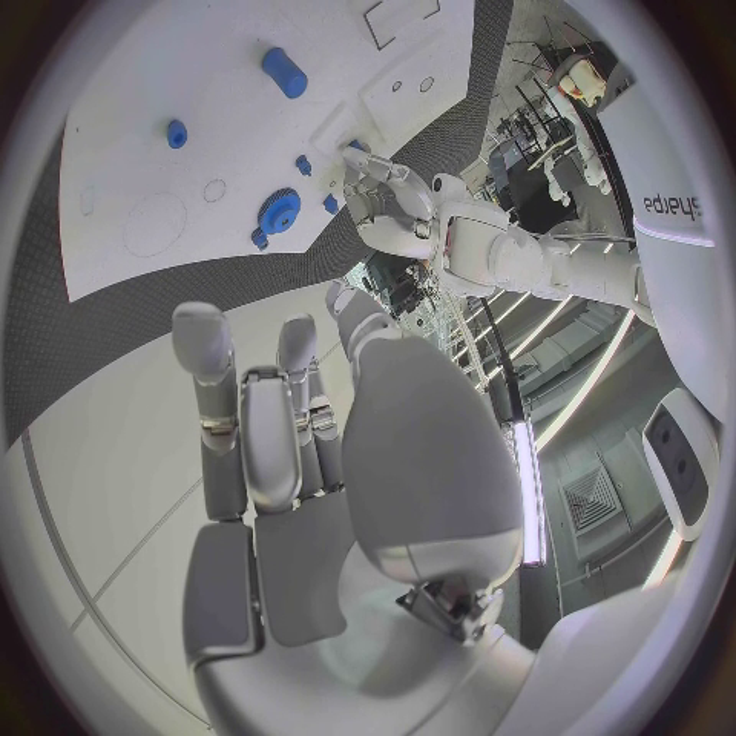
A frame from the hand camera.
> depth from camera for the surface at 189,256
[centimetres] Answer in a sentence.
In this image, the depth of the surface at 189,256 is roughly 18.5 cm.
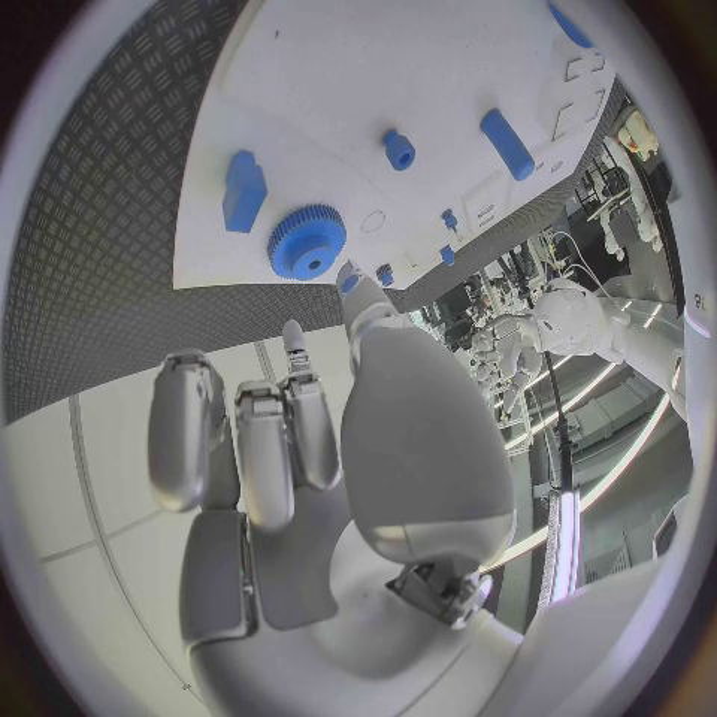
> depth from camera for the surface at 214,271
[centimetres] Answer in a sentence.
In this image, the depth of the surface at 214,271 is roughly 12.3 cm.
